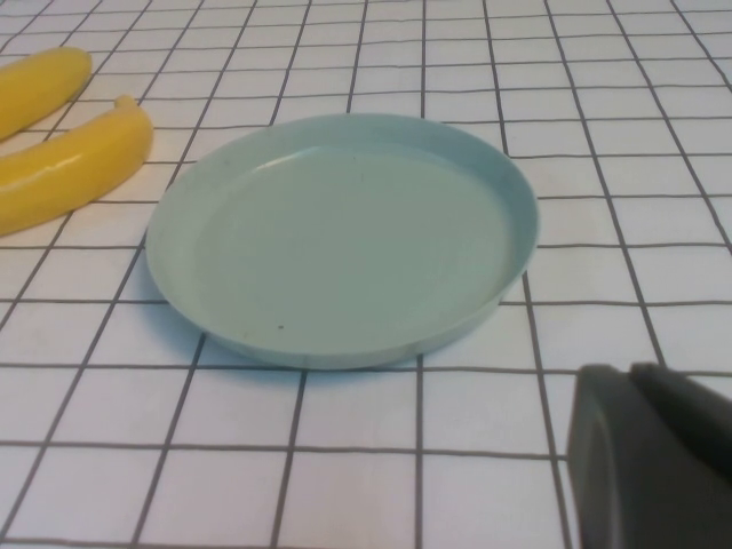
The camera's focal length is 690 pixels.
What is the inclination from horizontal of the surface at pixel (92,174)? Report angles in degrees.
83
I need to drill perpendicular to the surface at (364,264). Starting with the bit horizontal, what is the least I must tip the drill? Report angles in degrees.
88
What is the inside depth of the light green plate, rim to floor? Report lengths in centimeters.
1.6
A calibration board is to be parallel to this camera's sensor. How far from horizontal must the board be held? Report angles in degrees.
49
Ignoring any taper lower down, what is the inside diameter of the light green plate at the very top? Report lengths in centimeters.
19.2
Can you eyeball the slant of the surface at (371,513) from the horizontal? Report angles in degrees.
0
